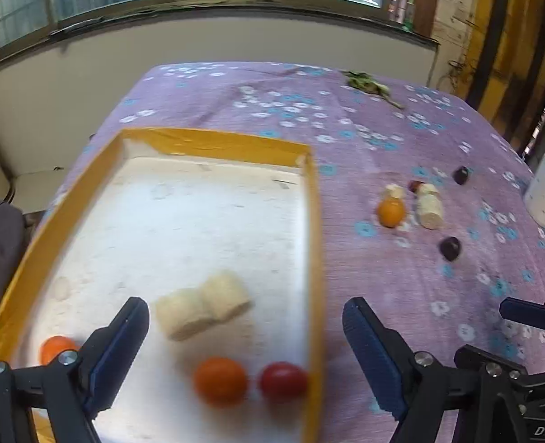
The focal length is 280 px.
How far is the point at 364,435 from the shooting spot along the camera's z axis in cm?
14.7

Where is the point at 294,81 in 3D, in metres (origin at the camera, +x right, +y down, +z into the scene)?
(0.052, -0.295, 0.534)

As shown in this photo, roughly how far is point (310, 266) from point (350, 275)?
45 millimetres

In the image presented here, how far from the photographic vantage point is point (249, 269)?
0.758 feet

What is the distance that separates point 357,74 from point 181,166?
493 millimetres

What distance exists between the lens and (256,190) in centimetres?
29.6

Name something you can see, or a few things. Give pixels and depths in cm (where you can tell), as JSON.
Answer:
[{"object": "tomato", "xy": [283, 380], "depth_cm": 15.1}, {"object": "tray", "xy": [307, 228]}]

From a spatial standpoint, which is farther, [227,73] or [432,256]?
[227,73]

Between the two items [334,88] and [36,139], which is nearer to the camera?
[334,88]

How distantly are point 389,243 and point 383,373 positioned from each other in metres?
0.211

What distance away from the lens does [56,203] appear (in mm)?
254

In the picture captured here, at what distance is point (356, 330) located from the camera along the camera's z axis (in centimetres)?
9.8

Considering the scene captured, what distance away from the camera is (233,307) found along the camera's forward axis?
0.590 ft

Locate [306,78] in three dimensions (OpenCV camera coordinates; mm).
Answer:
(80, -313, 552)

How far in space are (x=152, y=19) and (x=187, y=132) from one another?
1.080 metres

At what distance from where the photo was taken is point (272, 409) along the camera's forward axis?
158 millimetres

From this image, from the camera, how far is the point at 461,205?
320mm

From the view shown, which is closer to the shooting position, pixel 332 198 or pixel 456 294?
pixel 456 294
